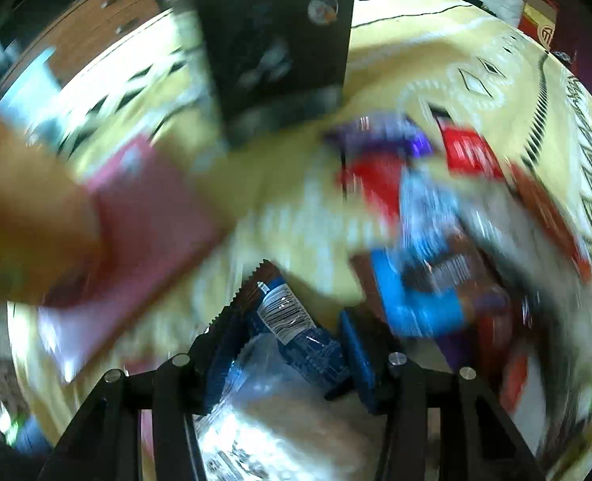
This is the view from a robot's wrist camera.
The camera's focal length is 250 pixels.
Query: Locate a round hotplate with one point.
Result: not found
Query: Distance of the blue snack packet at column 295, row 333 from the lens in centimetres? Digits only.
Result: 10.0
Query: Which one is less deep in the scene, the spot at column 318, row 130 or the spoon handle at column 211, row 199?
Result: not found
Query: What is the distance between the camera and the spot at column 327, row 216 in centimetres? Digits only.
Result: 12.6
